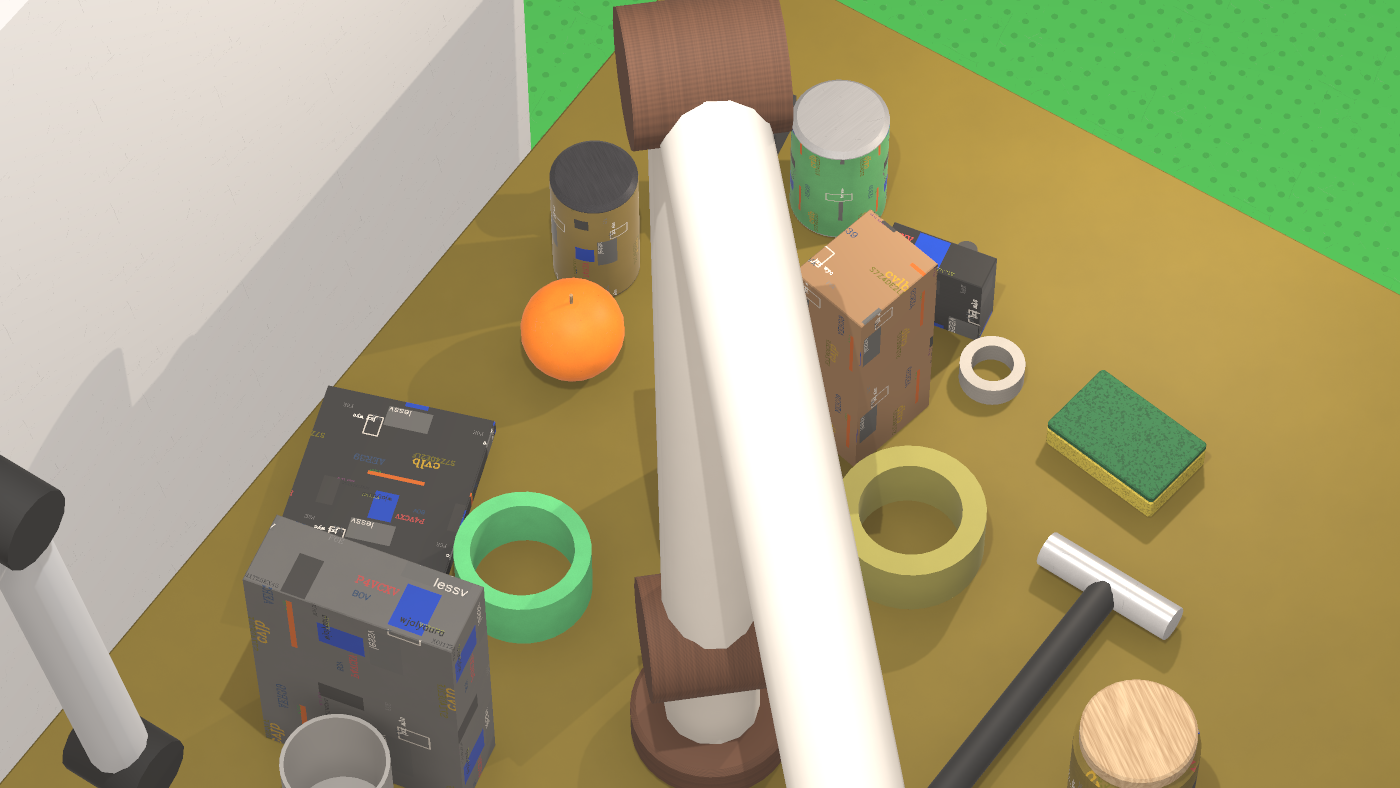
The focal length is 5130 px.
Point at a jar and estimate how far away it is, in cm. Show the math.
Pixel: (1135, 739)
Edges: (1074, 733), (1199, 733)
Apparent span = 1199 − 1074 = 125 px
Real span ≈ 8.6 cm
Distance from the camera = focal length × real span / apparent span = 5130 × 8.6 / 125 = 352.9 cm
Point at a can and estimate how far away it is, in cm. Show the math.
Pixel: (838, 155)
Edges: (791, 156), (887, 160)
Apparent span = √((887 − 791)² + (160 − 156)²) = 96 px
Real span ≈ 7.2 cm
Distance from the camera = focal length × real span / apparent span = 5130 × 7.2 / 96 = 384.8 cm
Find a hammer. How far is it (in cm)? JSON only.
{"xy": [1058, 650], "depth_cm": 368.8}
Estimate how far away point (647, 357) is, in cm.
385.7
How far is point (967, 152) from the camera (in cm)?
396.0
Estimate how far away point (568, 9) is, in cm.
484.5
